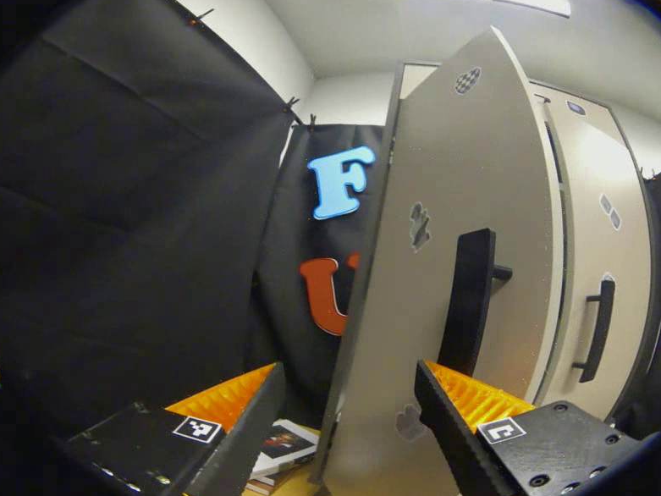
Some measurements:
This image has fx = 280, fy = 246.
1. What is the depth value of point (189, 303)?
78.0cm
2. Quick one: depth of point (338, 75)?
193.7cm
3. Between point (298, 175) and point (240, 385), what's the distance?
114.4cm
